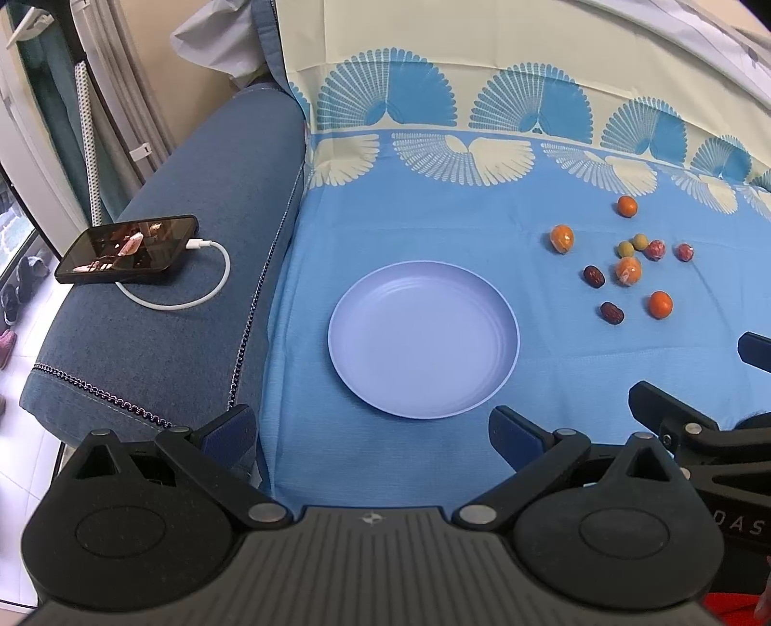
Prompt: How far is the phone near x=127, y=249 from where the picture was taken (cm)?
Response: Maybe 27.3 cm.

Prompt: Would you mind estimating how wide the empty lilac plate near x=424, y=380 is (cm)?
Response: Around 20.4 cm, I'd say.

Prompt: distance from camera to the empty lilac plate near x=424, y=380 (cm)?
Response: About 36.1 cm from the camera.

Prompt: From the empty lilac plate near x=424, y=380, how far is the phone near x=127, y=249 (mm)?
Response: Looks like 321 mm.

